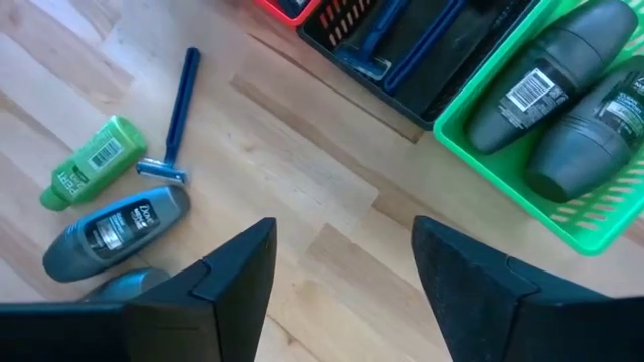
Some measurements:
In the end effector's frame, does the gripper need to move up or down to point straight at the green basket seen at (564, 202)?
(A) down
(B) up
A
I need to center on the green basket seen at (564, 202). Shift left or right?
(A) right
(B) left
A
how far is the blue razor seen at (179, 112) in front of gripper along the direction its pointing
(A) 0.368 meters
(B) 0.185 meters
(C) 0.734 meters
B
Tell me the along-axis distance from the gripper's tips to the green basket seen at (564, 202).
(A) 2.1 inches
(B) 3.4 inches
B
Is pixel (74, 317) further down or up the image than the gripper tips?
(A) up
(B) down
B
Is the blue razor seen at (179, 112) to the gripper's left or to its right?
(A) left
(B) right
A
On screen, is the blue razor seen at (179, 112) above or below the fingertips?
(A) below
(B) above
B
